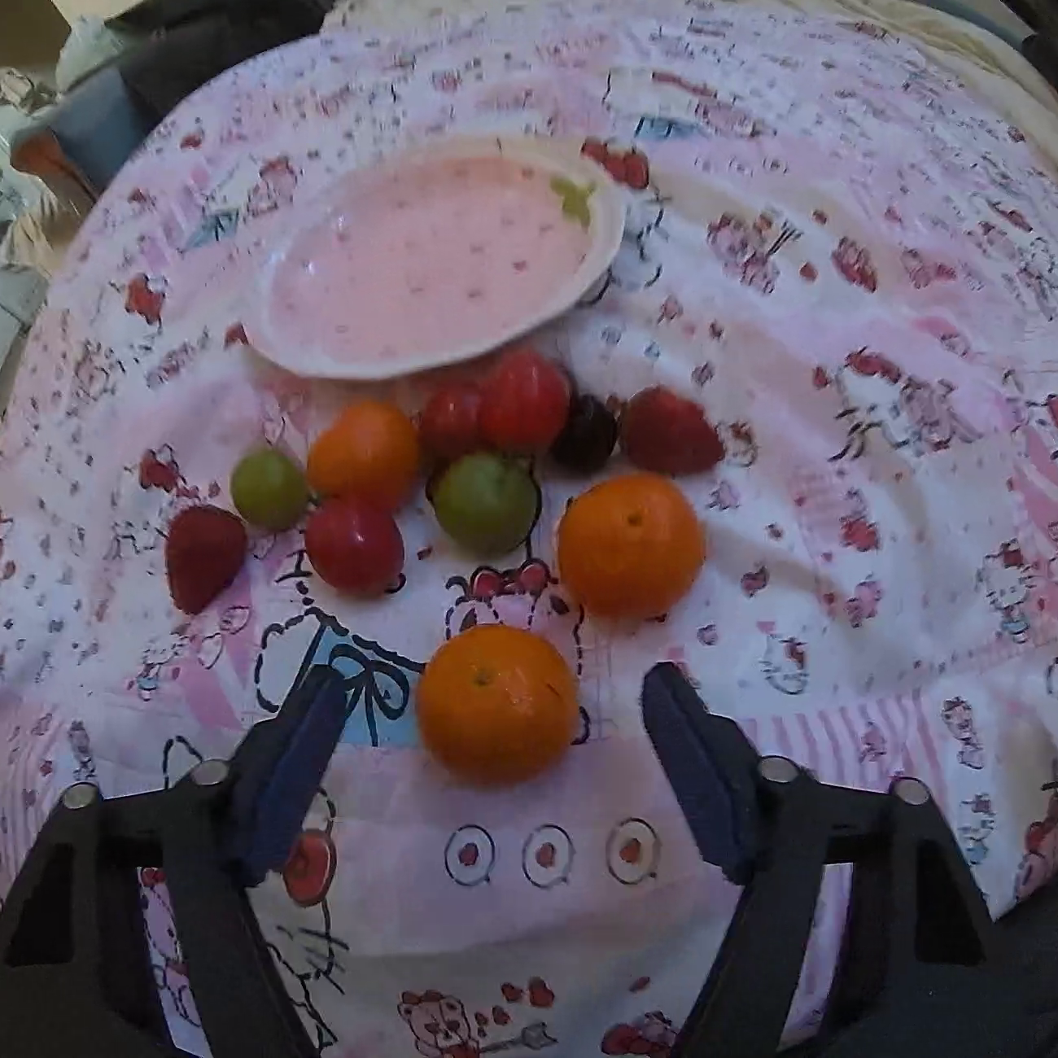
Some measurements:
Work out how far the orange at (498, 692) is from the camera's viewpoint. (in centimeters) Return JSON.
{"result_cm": 11.6}
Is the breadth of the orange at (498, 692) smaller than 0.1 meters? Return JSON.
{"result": true}
